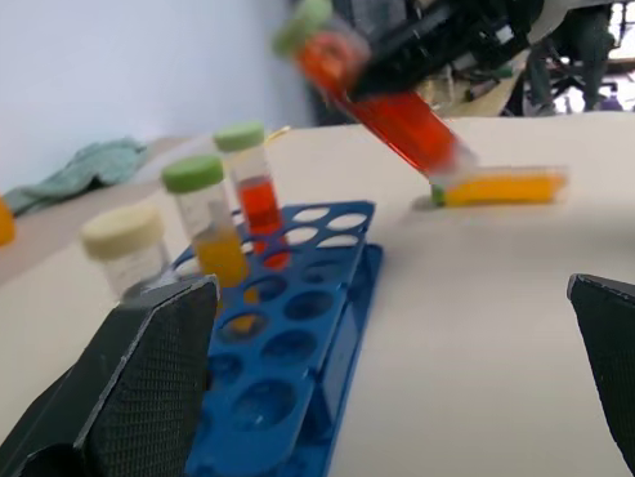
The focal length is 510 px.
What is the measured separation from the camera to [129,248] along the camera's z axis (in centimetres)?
21.8

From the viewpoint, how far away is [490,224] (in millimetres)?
405

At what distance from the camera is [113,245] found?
216mm

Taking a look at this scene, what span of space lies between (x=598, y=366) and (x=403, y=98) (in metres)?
0.225

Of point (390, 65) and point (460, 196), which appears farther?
point (460, 196)

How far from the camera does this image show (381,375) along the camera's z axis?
0.904 ft

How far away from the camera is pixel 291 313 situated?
273 mm

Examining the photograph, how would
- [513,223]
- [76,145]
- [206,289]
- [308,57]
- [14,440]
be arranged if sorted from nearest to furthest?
1. [14,440]
2. [206,289]
3. [308,57]
4. [513,223]
5. [76,145]

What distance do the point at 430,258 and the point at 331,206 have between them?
84 mm

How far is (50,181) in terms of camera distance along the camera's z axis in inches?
28.01

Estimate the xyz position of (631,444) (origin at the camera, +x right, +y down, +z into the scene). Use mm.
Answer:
(51, 33, 78)

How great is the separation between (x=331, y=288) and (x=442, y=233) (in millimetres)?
158

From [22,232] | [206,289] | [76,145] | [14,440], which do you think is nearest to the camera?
[14,440]

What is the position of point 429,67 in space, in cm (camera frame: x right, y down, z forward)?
(6.0, -9.2, 27.1)

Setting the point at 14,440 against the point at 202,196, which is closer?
the point at 14,440

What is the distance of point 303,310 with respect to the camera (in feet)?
0.905

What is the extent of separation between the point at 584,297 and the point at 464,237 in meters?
0.308

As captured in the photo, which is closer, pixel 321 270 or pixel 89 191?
pixel 321 270

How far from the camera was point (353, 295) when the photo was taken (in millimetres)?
317

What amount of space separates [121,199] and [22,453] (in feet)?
2.114

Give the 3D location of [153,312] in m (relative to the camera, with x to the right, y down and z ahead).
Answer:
(-0.024, 0.011, 0.075)

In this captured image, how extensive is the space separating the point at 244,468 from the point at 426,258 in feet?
0.762

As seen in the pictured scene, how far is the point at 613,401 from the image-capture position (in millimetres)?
83
